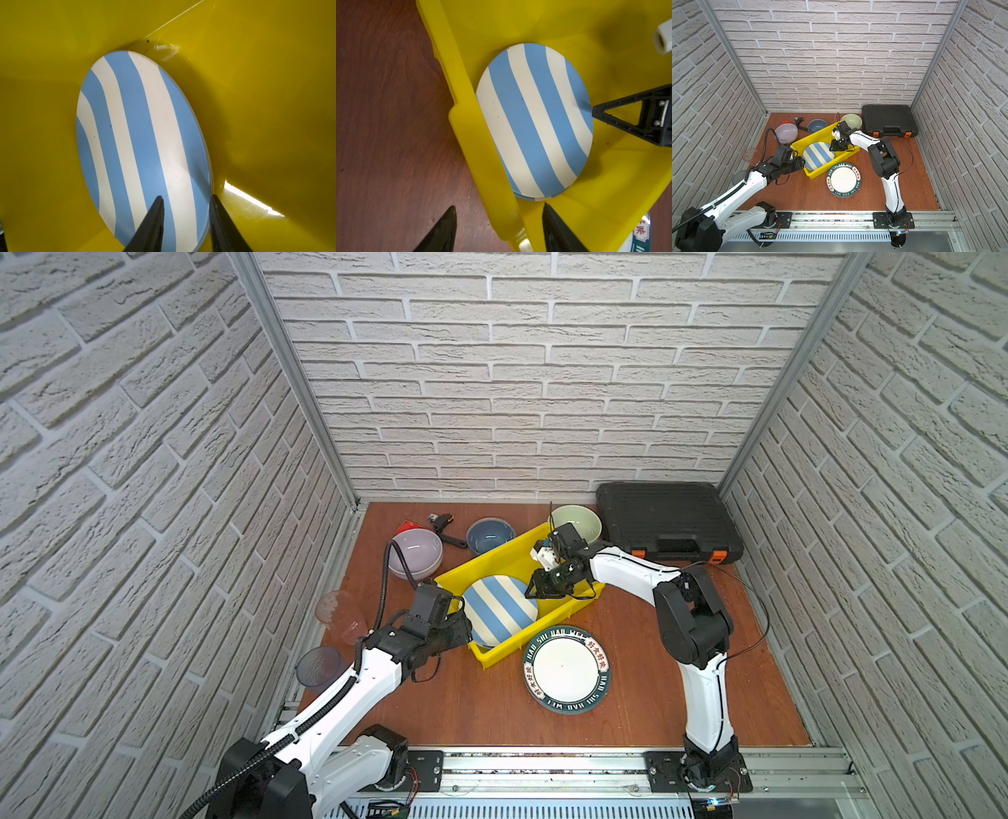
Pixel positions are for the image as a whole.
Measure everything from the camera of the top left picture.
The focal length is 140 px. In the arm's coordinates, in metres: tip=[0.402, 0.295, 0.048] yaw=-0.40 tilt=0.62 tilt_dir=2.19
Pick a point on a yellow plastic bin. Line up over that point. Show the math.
Yellow plastic bin: at (299, 109)
Going straight down, the gripper lands at: (196, 189)
Offset right in the picture ~ 0.059 m
Offset up in the picture ~ 0.059 m
Picture right, in the arm's axes = (cos(yaw), sin(yaw)) = (cos(-0.40), sin(-0.40)) = (0.921, -0.389)
Picture up, in the arm's axes = (-sin(yaw), cos(yaw)) = (0.389, 0.921)
Move = offset right * picture right + offset up * picture up = 0.059 * (0.921, -0.389) + 0.059 * (0.389, 0.921) = (0.077, 0.031) m
Goal = tip + move = (0.402, 0.295) + (0.077, 0.031) = (0.479, 0.326) m
Length of the move = sqrt(0.077**2 + 0.031**2) = 0.083 m
Already lined up (within 0.02 m)? 0.083 >= 0.02, so no
